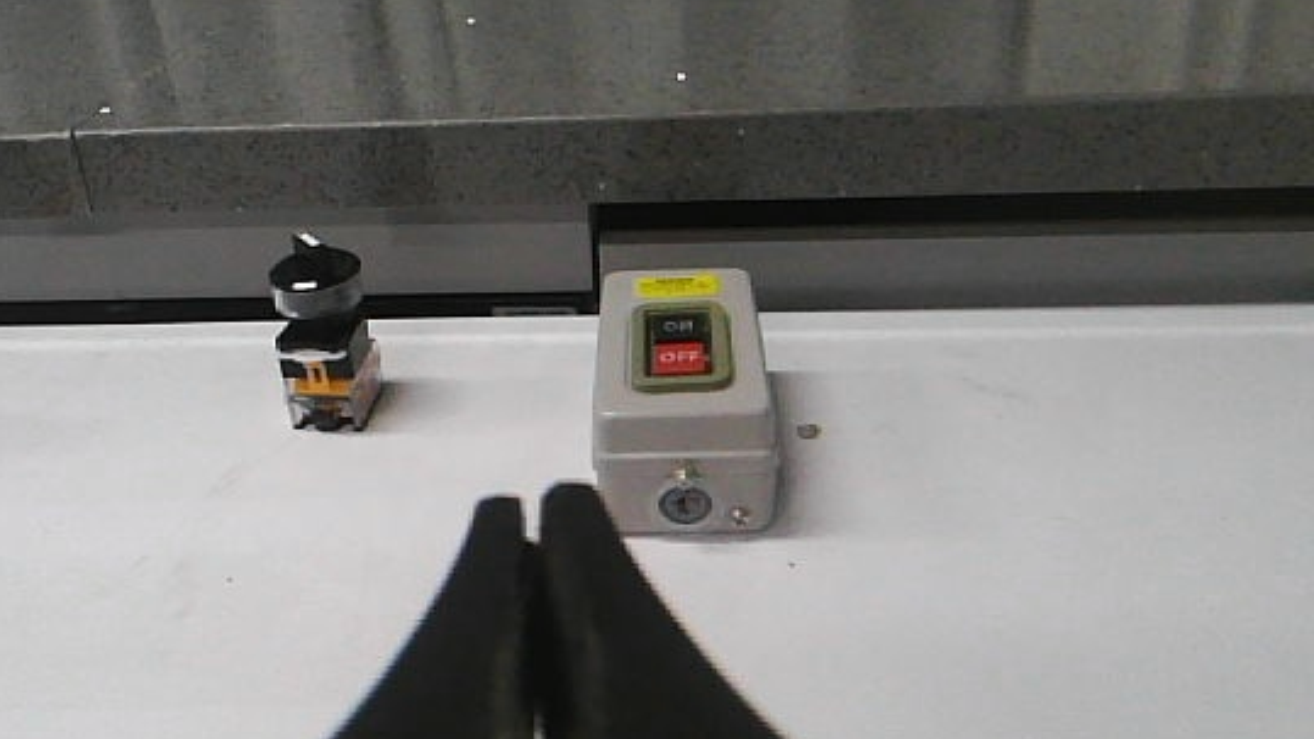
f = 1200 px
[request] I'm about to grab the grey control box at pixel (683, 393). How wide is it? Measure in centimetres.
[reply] The grey control box at pixel (683, 393) is roughly 5.6 cm across.
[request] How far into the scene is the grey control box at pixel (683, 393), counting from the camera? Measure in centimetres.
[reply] The estimated depth of the grey control box at pixel (683, 393) from the camera is 38.4 cm.
